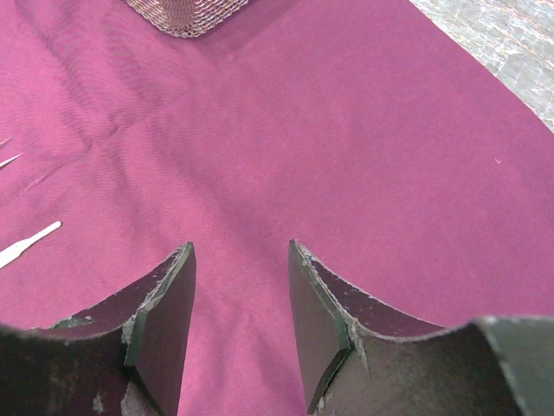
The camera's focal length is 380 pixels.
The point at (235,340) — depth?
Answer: 0.249 m
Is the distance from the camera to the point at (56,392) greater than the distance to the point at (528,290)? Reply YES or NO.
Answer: NO
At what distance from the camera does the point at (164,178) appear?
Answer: 0.276 m
